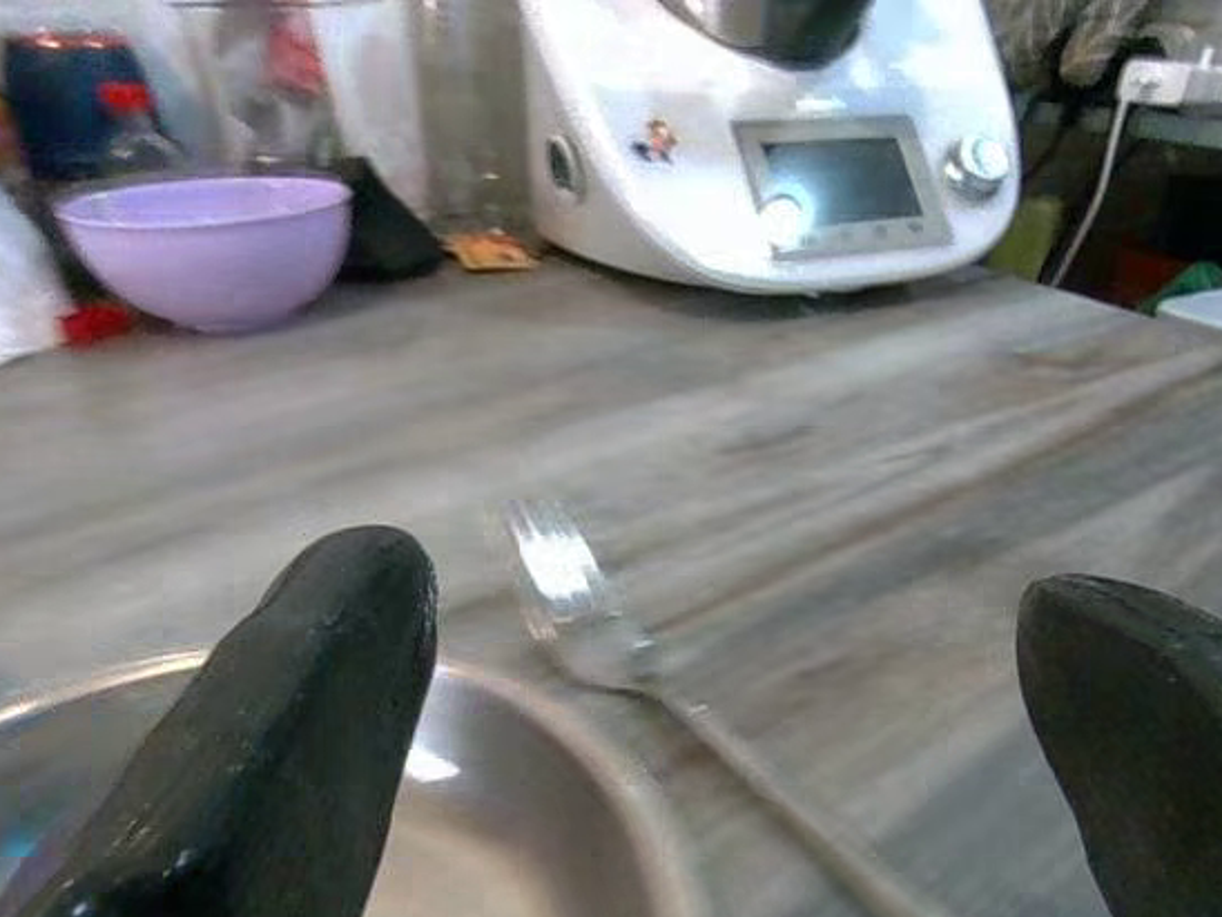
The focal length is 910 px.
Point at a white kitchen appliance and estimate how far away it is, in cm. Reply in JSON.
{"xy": [714, 150], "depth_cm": 49.7}
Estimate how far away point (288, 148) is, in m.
0.575
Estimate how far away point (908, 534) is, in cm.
30.5
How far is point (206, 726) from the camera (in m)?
0.064
